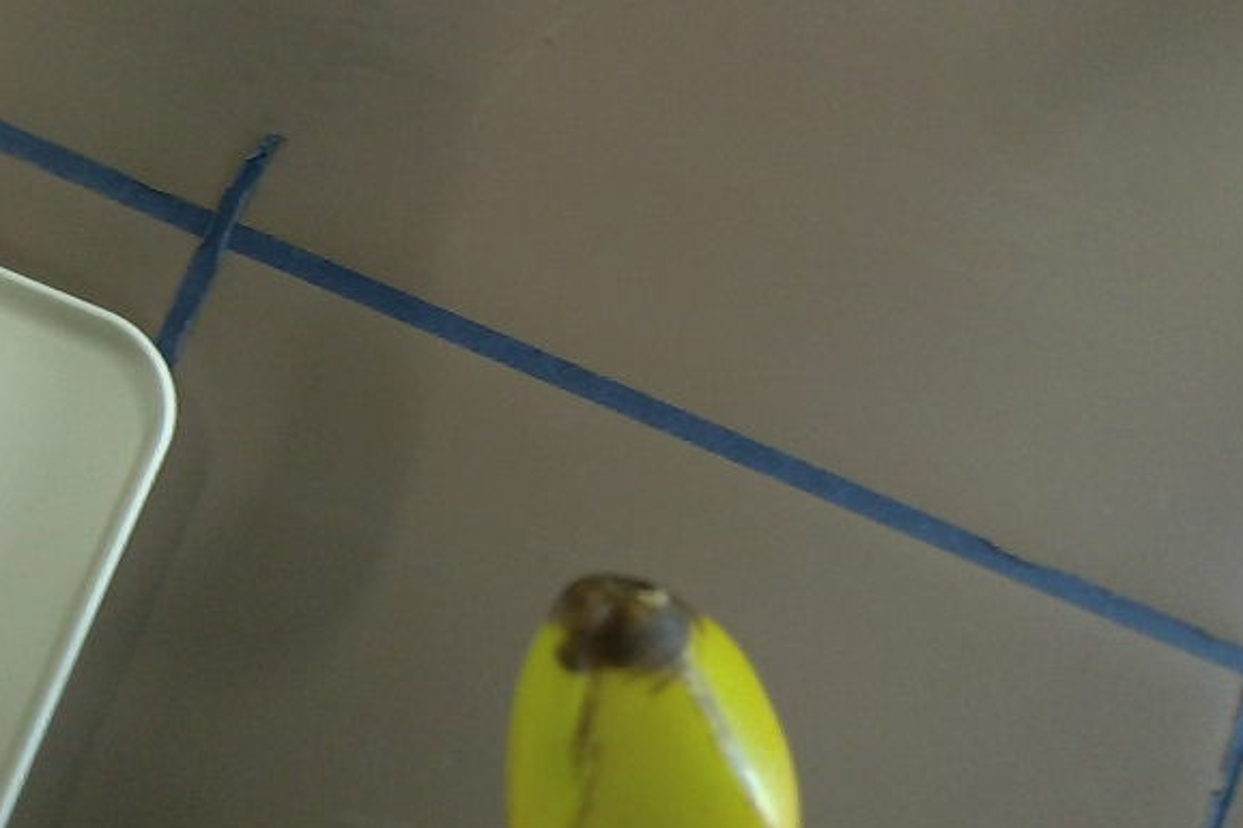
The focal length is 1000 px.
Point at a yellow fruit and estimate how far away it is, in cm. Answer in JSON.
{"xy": [648, 753], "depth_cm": 14.2}
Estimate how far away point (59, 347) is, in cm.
33.5
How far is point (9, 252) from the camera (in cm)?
33.9
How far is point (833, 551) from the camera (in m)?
0.354
